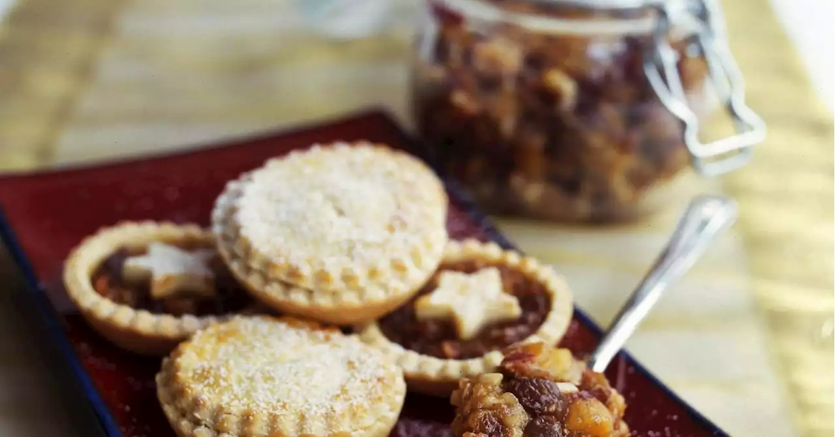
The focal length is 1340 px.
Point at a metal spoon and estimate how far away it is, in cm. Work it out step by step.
Pixel: (667, 271)
Edge pixels: (590, 368), (725, 197)
Apparent size = sqrt((725 - 590)^2 + (368 - 197)^2) = 218 px
Real size ≈ 6.7 cm
Depth = focal length * real size / apparent size = 1340 * 6.7 / 218 = 41.2 cm
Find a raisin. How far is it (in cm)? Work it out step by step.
Pixel: (535, 394)
Edge pixels: (505, 383), (562, 406)
Apparent size = sqrt((562 - 505)^2 + (406 - 383)^2) = 61 px
Real size ≈ 1.5 cm
Depth = focal length * real size / apparent size = 1340 * 1.5 / 61 = 33.0 cm
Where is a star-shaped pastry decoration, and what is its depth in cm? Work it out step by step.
Pixel: (470, 301)
Edge pixels: (415, 303), (518, 299)
Apparent size = sqrt((518 - 415)^2 + (303 - 299)^2) = 103 px
Real size ≈ 2.9 cm
Depth = focal length * real size / apparent size = 1340 * 2.9 / 103 = 37.7 cm
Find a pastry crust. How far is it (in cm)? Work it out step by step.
Pixel: (334, 231)
Edge pixels: (215, 237), (444, 224)
Apparent size = sqrt((444 - 215)^2 + (237 - 224)^2) = 229 px
Real size ≈ 6.4 cm
Depth = focal length * real size / apparent size = 1340 * 6.4 / 229 = 37.4 cm
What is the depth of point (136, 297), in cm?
37.8
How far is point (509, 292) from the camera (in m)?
0.39
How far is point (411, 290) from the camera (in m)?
0.37
